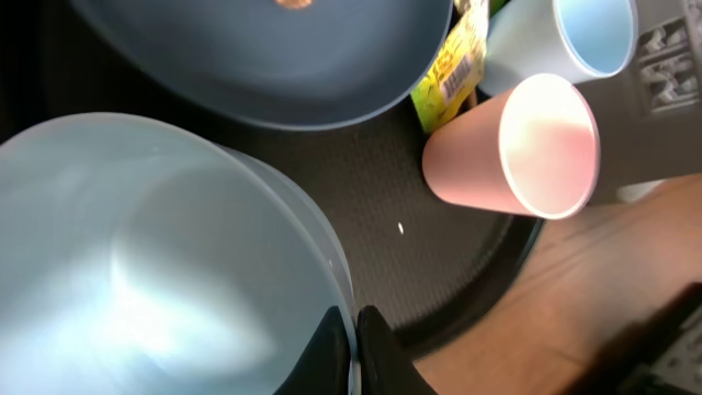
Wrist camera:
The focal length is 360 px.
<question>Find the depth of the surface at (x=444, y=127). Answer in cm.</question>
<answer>23.4 centimetres.</answer>
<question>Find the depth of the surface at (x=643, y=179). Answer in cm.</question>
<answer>28.4 centimetres.</answer>
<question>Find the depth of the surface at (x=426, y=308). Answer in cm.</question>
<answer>25.1 centimetres.</answer>
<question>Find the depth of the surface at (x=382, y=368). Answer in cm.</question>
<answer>6.3 centimetres.</answer>
